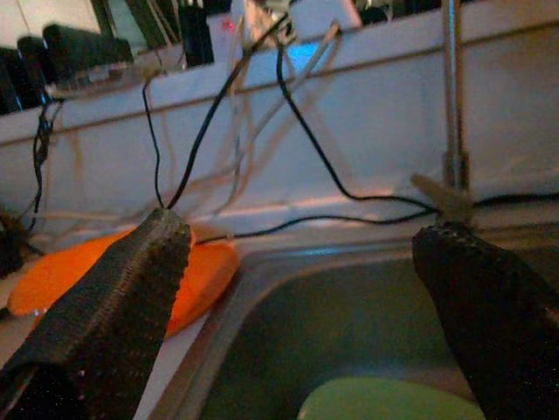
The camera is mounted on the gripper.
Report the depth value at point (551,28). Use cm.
35.4 cm
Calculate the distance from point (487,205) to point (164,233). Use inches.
17.5 in
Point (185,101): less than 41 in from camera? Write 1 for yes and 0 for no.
1
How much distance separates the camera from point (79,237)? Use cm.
57.0 cm
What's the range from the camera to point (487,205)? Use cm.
42.8 cm
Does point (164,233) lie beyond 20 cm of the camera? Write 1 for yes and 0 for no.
0
